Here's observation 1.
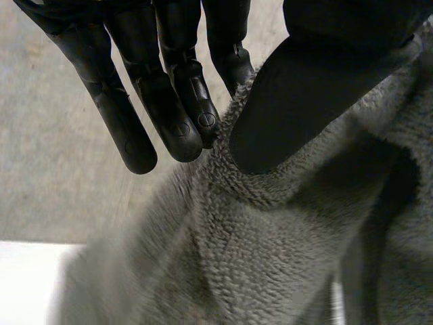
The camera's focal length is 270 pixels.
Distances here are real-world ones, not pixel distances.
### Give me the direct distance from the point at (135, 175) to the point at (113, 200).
8.1 centimeters

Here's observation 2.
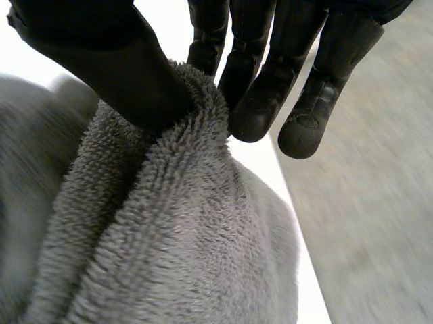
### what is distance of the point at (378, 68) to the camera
70.8 centimeters

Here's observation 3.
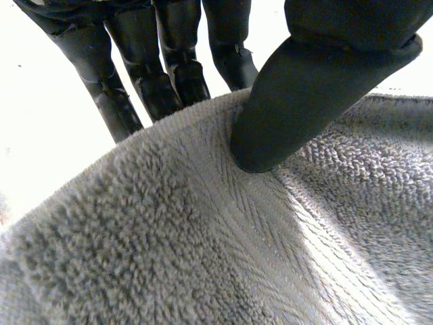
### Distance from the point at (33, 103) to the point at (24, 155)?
11.3 centimeters

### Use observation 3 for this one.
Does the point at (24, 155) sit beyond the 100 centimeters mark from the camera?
no

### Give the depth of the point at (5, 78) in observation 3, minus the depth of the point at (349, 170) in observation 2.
-10.3 centimeters

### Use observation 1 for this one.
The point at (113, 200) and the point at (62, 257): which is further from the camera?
the point at (113, 200)

